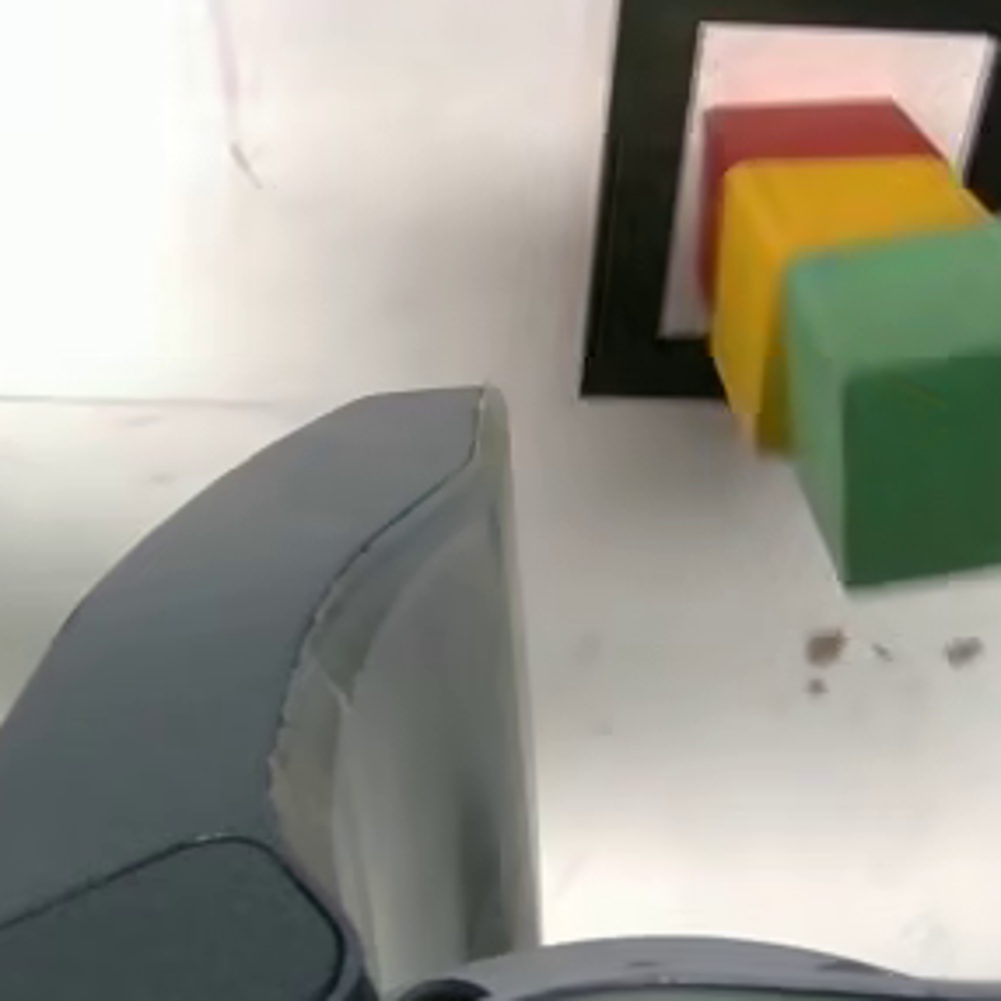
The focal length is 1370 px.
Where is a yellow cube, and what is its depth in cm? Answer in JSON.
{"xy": [792, 208], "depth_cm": 24.0}
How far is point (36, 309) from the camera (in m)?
0.306
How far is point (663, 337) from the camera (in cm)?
31.8
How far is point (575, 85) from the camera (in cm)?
28.3
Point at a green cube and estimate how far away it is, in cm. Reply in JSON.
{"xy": [957, 365], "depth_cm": 19.9}
